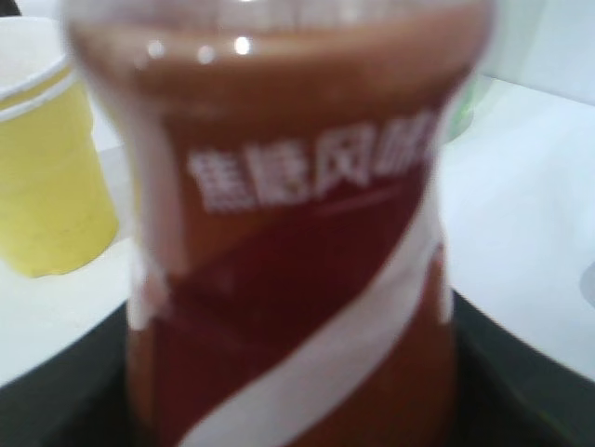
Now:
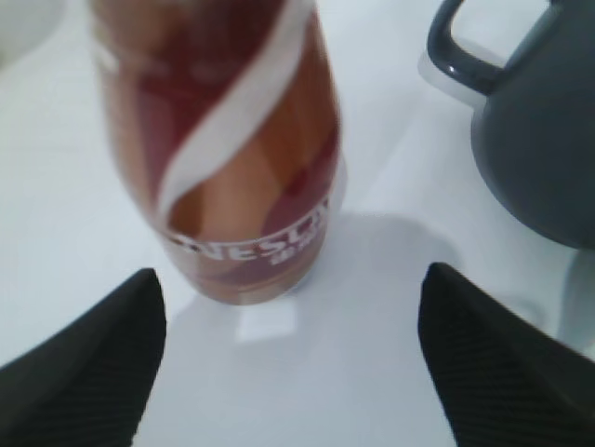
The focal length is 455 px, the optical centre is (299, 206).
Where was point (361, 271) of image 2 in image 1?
out of view
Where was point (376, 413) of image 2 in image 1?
out of view
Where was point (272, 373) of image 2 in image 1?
out of view
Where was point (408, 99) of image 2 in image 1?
[547, 317]
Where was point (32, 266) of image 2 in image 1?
out of view
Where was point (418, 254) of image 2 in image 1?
out of view
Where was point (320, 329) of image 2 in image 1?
out of view
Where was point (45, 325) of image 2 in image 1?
out of view
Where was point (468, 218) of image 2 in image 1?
out of view
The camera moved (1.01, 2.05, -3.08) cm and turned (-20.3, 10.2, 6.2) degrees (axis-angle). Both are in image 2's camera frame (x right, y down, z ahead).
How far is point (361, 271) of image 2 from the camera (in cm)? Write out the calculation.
Match in image 1: out of view, so can't triangulate
Depth by eye ≈ 19.6 cm
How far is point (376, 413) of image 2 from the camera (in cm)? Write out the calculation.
Match in image 1: out of view, so can't triangulate
Depth by eye ≈ 17.1 cm
